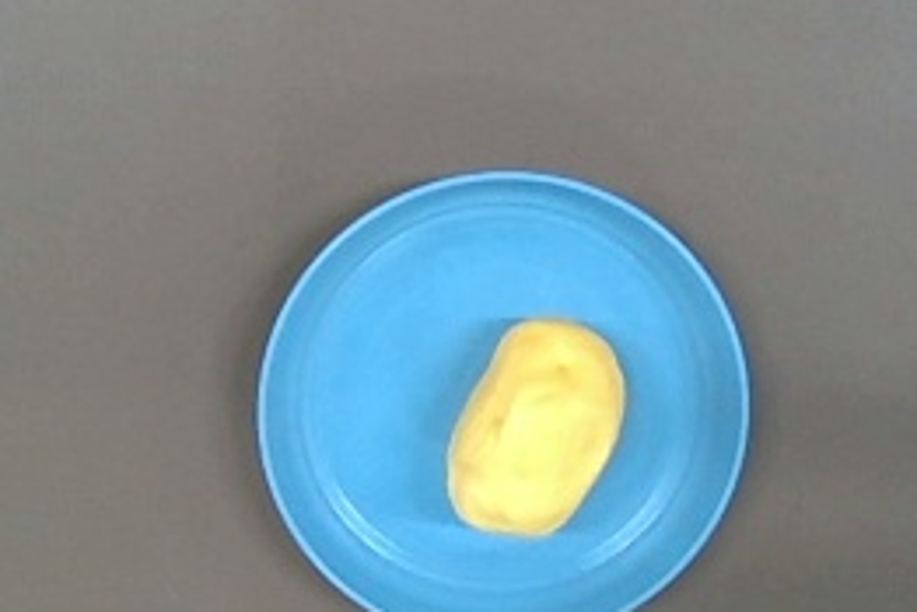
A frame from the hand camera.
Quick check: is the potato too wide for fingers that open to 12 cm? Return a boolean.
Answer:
False
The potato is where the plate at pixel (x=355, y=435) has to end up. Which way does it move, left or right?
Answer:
Right.
